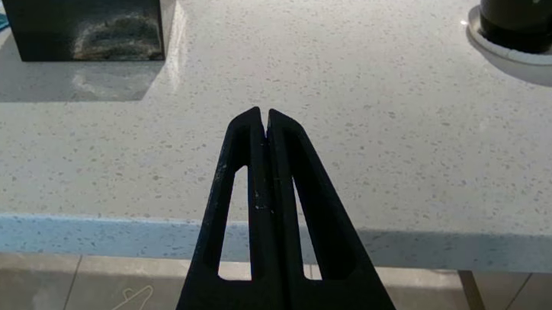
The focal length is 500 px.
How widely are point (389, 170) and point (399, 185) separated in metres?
0.014

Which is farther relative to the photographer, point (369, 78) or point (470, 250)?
point (369, 78)

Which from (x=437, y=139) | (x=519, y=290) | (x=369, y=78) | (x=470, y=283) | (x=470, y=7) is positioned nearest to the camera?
(x=437, y=139)

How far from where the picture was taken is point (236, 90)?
16.48 inches

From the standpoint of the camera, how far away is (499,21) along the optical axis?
0.463 metres

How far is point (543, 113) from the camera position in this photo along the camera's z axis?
0.414 metres

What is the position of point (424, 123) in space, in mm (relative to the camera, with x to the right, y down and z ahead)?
(113, -25, 397)

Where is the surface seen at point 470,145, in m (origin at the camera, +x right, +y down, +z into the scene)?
(0.142, -0.008, 0.382)

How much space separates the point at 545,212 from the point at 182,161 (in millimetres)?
244

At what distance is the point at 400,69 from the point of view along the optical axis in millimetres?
452

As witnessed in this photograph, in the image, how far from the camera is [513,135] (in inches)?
15.46

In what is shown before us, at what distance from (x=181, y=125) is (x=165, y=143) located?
2.4 cm

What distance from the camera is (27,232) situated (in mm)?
320

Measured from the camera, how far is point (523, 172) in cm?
36.3

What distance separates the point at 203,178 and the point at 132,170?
52mm

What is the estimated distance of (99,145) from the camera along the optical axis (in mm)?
361

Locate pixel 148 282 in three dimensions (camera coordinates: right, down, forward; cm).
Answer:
(-34.3, 34.1, 128.3)

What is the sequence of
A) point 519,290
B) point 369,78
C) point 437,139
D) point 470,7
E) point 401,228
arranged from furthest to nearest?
point 519,290
point 470,7
point 369,78
point 437,139
point 401,228

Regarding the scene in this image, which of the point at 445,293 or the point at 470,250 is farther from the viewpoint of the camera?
the point at 445,293

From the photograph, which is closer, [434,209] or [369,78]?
[434,209]

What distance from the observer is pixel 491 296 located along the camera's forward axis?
1265 millimetres

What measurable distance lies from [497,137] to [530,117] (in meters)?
0.041

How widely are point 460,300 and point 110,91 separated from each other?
3.869 feet
